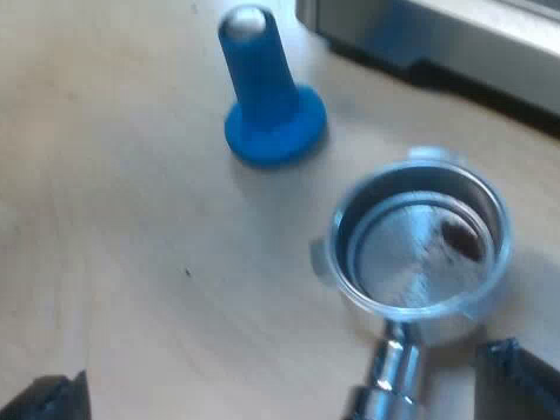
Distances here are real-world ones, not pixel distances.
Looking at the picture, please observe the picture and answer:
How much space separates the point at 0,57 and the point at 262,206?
22.1cm

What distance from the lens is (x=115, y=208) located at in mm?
355

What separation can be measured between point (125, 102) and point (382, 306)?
23.3 centimetres

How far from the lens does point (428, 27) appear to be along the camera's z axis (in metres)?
0.323

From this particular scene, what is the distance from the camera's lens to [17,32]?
18.27 inches

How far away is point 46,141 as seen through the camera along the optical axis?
396 millimetres

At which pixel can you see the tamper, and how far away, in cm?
(267,88), 31.9 cm

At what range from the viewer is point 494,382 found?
0.103 meters

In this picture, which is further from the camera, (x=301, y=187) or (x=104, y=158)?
(x=104, y=158)

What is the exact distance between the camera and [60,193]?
0.369 meters

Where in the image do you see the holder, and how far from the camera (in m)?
[419, 247], 0.251 m

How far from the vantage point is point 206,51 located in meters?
0.414

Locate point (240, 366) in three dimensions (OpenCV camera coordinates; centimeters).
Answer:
(-1.6, 6.4, 28.9)

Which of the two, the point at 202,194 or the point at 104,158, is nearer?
the point at 202,194

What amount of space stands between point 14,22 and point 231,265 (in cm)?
25.7

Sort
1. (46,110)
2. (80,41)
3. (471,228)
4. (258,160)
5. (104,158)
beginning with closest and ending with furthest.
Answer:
(471,228) < (258,160) < (104,158) < (46,110) < (80,41)

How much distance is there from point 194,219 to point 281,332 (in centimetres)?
7.7

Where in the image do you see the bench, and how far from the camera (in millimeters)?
(61, 188), 372 millimeters

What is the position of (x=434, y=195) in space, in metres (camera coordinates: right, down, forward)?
(0.054, -0.005, 0.253)

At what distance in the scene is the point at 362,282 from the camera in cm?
24.6
